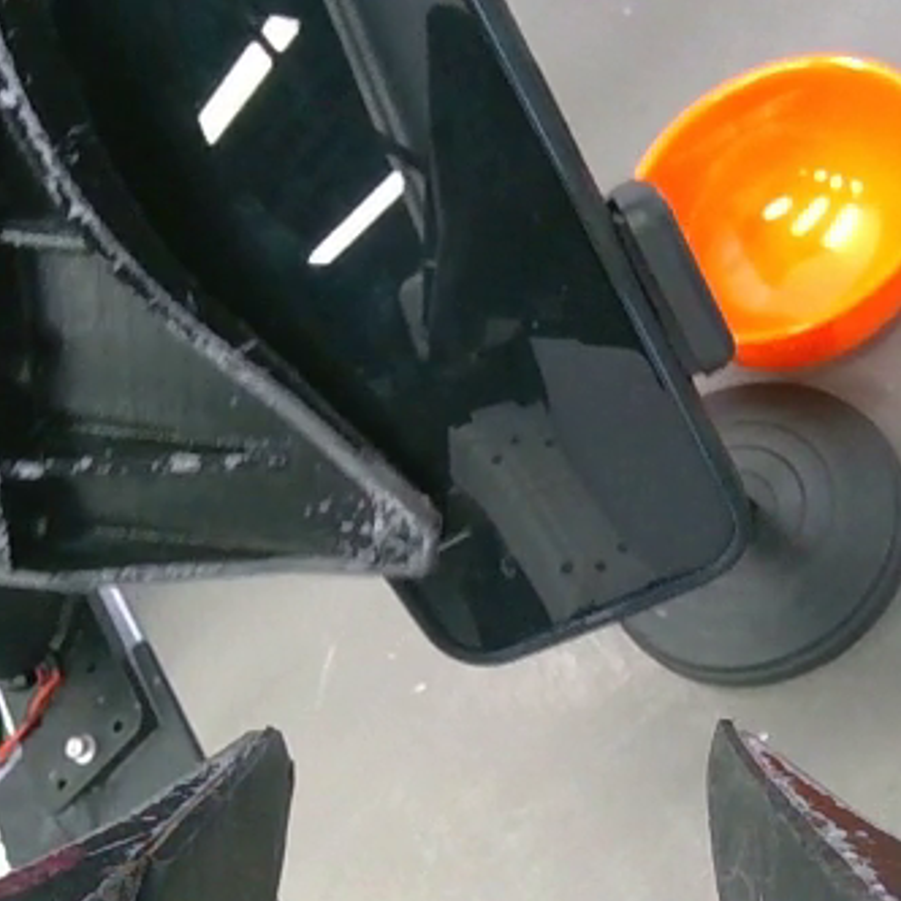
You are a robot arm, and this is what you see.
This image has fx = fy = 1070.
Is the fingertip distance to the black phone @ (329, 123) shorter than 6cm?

No.

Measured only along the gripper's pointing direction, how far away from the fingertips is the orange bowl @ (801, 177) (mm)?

283mm.

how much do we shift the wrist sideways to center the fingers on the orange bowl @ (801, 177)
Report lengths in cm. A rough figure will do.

10cm right.

